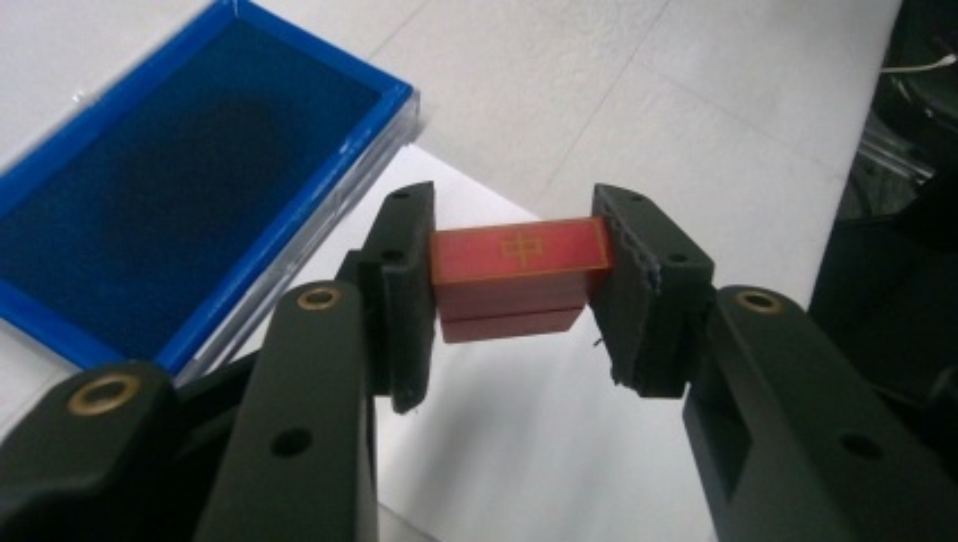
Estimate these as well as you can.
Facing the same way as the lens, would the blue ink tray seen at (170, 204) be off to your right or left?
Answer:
left
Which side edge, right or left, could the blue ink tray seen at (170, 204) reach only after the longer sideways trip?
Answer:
right
